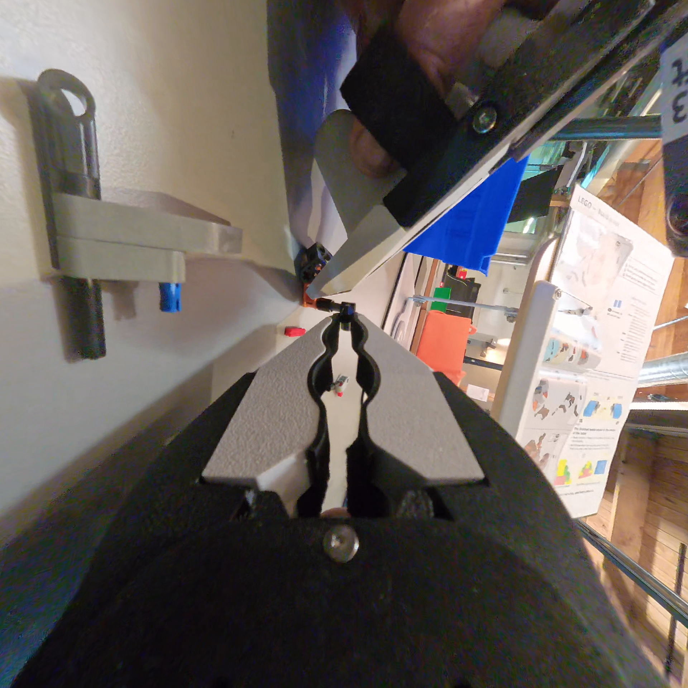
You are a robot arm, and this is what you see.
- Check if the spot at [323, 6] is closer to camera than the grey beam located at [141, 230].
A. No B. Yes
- A.
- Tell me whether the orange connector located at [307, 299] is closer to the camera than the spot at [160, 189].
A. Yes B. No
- B.
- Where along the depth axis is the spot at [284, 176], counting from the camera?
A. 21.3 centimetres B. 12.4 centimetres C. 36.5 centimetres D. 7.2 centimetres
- B.
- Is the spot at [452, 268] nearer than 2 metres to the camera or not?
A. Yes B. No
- B.
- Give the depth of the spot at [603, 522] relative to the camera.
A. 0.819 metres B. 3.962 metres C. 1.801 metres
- B.
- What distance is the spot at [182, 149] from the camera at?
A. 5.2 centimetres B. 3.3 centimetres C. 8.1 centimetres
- C.
